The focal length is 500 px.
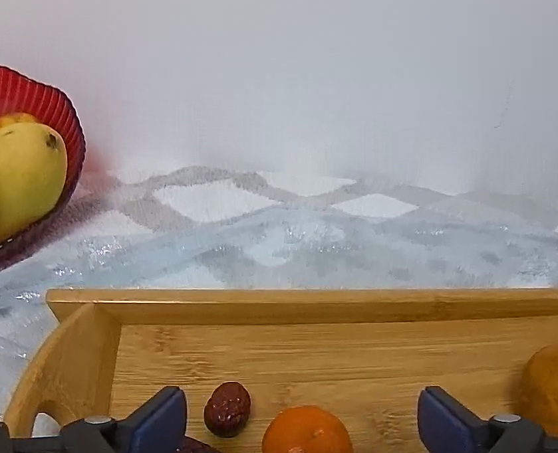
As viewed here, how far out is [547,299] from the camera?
0.995 feet

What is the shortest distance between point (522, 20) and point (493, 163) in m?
0.193

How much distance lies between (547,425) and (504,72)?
1.556 feet

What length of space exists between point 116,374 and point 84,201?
0.814 feet

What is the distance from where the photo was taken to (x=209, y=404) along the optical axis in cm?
20.7

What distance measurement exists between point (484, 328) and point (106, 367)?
22.6 cm

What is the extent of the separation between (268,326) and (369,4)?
0.380 m

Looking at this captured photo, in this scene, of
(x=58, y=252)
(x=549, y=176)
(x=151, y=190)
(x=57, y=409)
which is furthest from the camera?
(x=549, y=176)

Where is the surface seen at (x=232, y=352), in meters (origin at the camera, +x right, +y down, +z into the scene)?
(-0.025, 0.066, 0.257)

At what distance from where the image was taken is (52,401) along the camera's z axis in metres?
0.188

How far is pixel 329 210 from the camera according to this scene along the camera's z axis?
0.468 m

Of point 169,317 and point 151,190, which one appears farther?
point 151,190

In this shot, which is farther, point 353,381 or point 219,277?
point 219,277

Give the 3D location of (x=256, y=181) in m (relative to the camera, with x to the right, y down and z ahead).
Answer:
(-0.024, -0.048, 0.531)

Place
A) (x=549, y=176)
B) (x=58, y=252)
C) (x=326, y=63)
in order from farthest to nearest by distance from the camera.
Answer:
(x=549, y=176)
(x=326, y=63)
(x=58, y=252)

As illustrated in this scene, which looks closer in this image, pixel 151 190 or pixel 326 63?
pixel 151 190

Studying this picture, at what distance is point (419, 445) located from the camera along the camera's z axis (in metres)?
0.212

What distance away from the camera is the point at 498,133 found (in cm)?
58.5

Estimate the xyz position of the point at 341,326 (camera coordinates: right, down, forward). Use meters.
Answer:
(0.036, 0.058, 0.283)

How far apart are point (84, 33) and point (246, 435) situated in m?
0.435

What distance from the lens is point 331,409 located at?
22.8 centimetres

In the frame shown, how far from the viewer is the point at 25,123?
33.5 centimetres

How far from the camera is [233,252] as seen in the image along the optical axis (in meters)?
0.366
